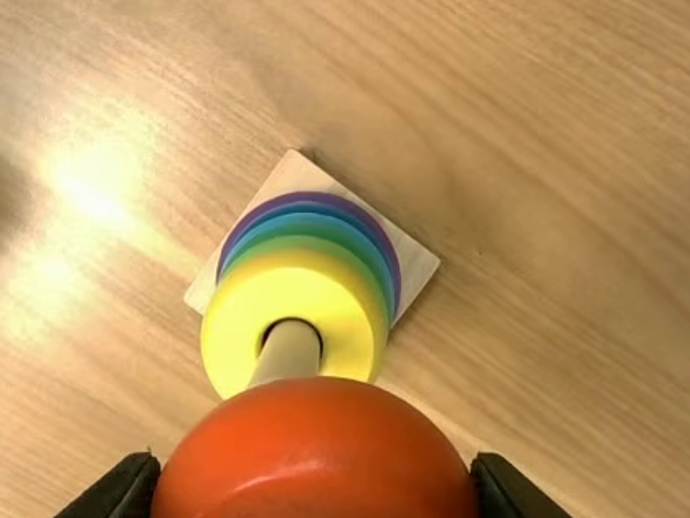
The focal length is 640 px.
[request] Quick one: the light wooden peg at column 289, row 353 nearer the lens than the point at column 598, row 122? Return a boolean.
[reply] True
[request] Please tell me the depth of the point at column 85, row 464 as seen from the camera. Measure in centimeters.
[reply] 31.5
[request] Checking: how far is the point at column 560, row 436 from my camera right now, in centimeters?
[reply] 31.6
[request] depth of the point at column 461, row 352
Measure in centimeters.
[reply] 31.0
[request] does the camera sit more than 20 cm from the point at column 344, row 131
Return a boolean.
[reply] True
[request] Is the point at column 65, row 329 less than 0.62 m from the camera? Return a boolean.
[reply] True
